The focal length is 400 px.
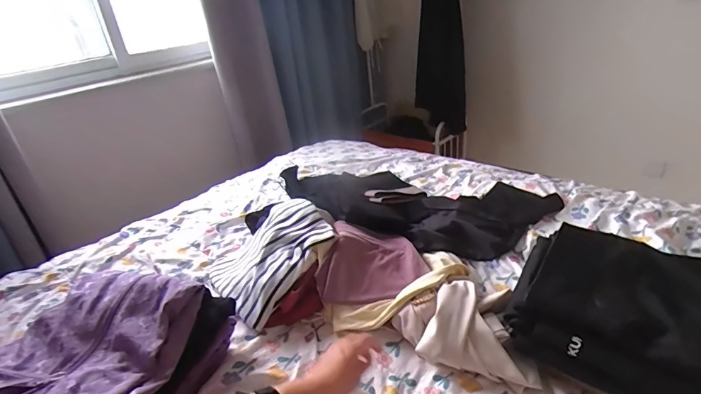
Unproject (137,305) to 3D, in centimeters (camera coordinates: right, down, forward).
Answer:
(-35.4, 18.1, 66.5)

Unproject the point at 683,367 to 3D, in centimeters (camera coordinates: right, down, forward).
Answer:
(39.9, 20.4, 47.9)

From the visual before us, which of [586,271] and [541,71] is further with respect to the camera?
[541,71]

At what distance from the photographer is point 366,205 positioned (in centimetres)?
103.8

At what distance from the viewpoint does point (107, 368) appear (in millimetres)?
594

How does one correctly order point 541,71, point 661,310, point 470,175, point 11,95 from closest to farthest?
point 661,310 → point 470,175 → point 11,95 → point 541,71

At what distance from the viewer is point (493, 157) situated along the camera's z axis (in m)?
2.297

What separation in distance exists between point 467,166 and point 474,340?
0.777 meters

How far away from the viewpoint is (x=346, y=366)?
540mm

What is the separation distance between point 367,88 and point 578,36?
1198mm

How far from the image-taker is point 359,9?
2.454m

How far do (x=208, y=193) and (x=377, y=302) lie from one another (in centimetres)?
86.0

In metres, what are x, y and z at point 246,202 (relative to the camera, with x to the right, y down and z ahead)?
(-0.327, 0.017, 1.255)

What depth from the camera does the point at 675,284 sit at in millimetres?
549

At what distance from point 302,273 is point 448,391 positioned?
331 millimetres

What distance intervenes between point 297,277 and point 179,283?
0.211 meters

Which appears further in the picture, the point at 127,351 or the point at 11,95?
the point at 11,95

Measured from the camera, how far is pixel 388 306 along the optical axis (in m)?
0.729

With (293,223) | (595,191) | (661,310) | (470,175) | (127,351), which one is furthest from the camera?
(470,175)

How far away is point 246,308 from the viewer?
2.515ft

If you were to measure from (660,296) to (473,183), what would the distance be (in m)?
0.672

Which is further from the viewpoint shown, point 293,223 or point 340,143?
point 340,143

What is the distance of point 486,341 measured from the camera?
621mm
